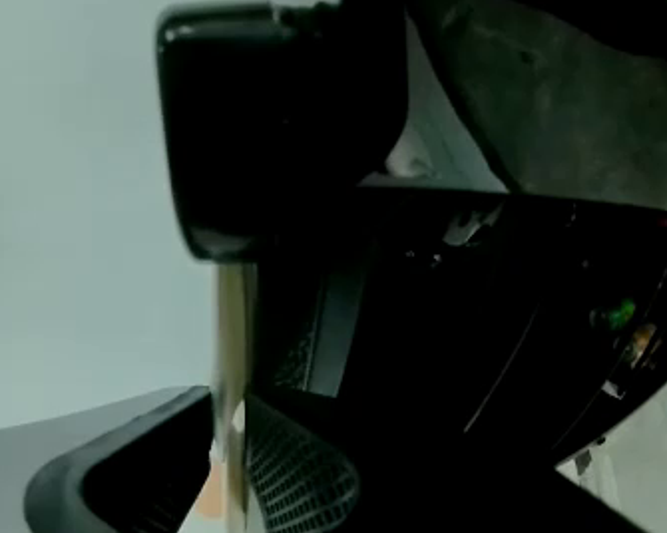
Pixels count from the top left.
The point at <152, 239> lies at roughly thirty inches from the camera.
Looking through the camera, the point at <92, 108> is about eighteen inches away.
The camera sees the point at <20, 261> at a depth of twenty-four inches.
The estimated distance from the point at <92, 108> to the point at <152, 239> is sixteen inches.
